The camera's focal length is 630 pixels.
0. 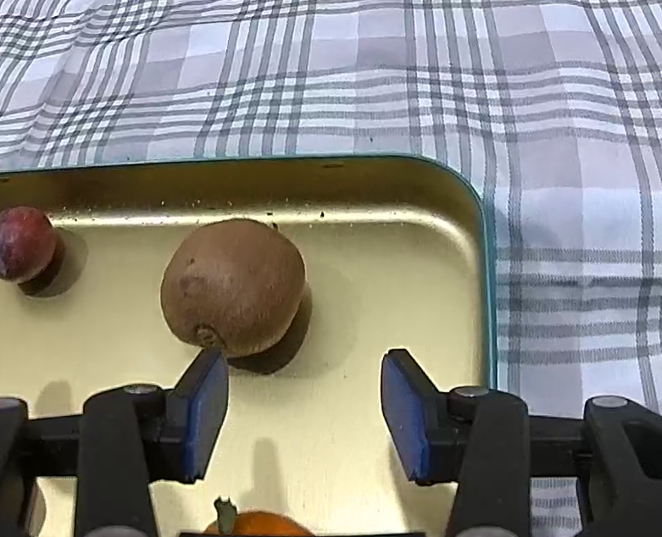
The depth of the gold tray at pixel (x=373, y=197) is 270 millimetres.
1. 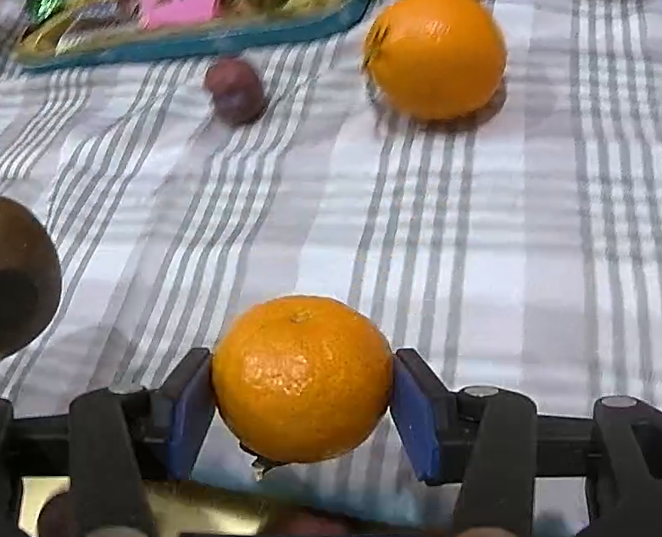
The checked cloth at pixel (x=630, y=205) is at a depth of 262 millimetres.
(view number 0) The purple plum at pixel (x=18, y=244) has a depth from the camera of 273 millimetres.
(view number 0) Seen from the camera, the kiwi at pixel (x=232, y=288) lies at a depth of 218 millimetres.
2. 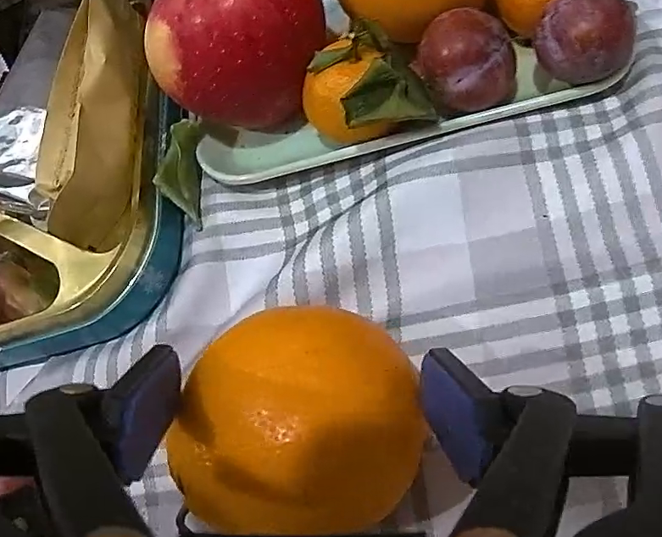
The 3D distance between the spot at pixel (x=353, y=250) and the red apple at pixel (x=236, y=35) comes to 90 millimetres.
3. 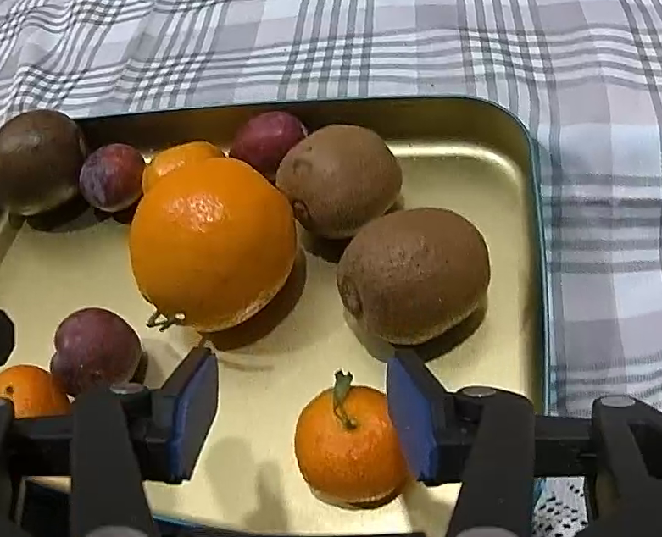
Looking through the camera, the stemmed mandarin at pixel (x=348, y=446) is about 209 millimetres away.
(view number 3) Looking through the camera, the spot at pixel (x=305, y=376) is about 266 millimetres away.
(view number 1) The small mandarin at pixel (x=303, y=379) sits 129 millimetres from the camera.
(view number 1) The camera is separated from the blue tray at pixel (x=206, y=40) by 409 millimetres.
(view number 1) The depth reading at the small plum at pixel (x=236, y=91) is 345 millimetres.
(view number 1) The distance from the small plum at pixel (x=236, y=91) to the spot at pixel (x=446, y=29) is 126 millimetres.
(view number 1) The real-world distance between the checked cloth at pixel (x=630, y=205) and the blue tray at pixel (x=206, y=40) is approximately 295 millimetres.
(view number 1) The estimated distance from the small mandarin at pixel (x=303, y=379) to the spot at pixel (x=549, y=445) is 55 millimetres.
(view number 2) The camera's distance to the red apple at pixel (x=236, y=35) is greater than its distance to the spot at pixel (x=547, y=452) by 141 millimetres.
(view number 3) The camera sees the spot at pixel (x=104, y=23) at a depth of 429 millimetres.
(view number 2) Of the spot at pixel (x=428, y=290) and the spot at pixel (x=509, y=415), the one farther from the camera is the spot at pixel (x=428, y=290).
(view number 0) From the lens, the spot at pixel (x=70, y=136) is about 315 millimetres away.
